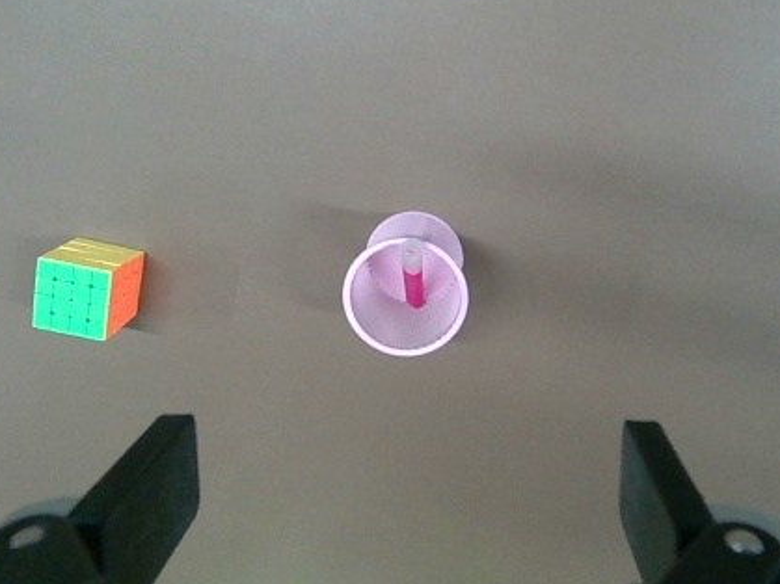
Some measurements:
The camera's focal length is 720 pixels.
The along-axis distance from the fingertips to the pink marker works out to 39 centimetres.
